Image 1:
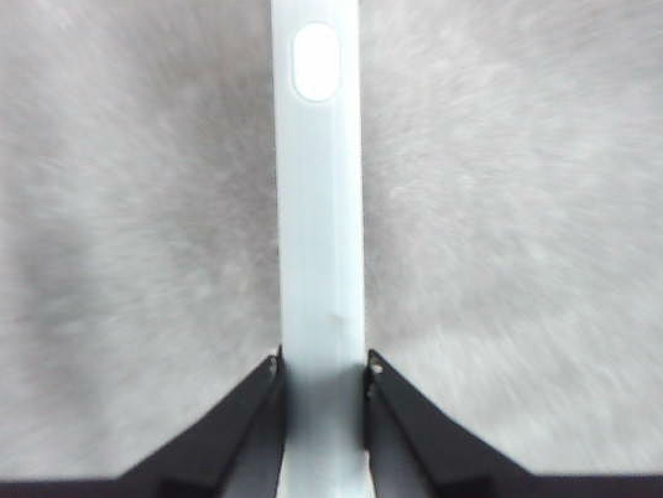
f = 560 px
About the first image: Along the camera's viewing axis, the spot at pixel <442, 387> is 22cm out.
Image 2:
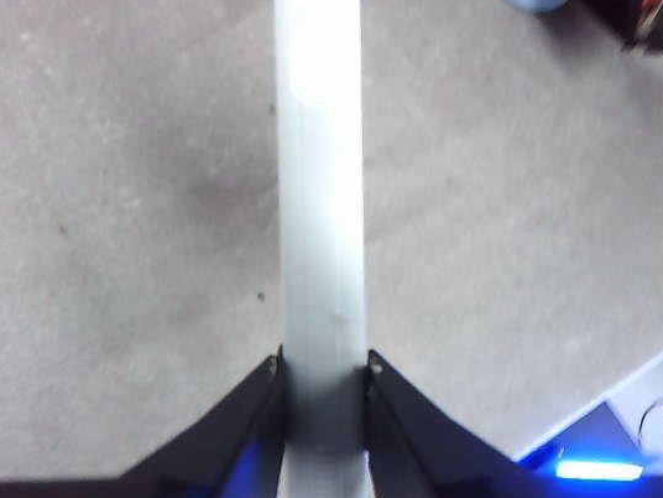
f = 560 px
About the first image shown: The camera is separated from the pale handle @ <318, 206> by 12cm.
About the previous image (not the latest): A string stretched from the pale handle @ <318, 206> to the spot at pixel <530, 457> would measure 16cm.
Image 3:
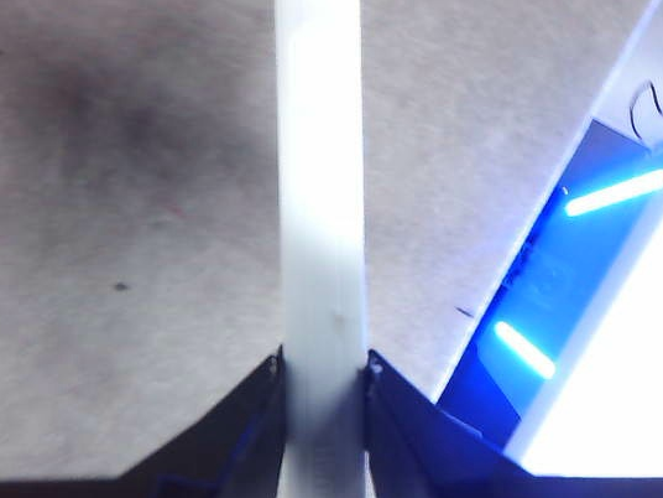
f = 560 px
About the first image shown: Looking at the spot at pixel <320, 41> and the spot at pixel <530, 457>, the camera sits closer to the spot at pixel <320, 41>.
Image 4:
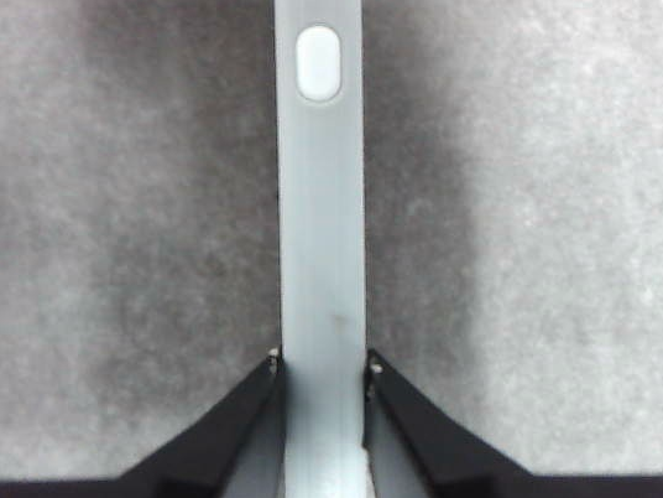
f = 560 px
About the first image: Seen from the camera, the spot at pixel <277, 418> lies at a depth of 12cm.
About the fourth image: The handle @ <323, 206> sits 12cm from the camera.
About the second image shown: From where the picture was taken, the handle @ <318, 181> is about 12cm away.
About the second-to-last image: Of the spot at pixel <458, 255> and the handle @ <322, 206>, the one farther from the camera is the spot at pixel <458, 255>.
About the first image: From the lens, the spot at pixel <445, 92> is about 24cm away.
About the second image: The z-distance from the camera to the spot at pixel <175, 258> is 33cm.
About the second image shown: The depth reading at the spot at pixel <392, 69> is 37cm.
